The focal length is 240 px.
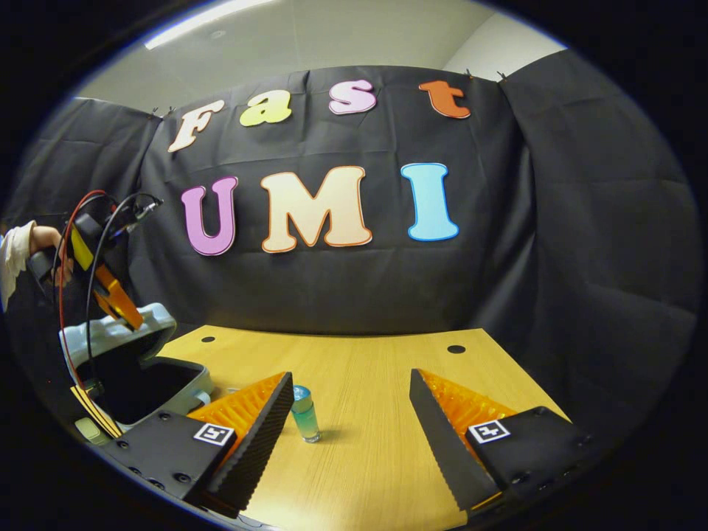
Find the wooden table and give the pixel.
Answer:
(367, 383)

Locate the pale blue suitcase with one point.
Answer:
(175, 387)

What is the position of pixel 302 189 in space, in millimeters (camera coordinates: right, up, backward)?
(-181, 305, -781)

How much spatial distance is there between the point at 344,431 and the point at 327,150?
0.955 m

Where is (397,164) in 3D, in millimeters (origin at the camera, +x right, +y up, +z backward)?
(159, 417, -780)

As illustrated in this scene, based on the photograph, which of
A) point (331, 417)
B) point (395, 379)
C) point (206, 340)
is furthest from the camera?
point (206, 340)

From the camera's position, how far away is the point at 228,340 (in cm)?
75.7

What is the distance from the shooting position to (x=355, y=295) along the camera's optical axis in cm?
79.3

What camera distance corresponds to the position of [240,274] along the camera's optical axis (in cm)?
80.0

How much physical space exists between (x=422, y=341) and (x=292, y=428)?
52.8 cm

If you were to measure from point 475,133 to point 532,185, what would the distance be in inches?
13.76

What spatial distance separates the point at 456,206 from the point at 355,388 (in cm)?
73.1

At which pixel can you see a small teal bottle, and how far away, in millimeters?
[304,414], 289 millimeters

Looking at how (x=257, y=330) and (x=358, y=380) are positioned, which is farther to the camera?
(x=257, y=330)

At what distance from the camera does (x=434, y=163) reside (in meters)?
0.776

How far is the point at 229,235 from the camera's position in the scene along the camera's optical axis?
780 millimetres

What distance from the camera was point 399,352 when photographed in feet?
2.191

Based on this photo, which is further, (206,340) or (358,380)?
(206,340)

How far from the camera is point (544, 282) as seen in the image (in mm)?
728

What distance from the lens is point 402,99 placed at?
0.776m
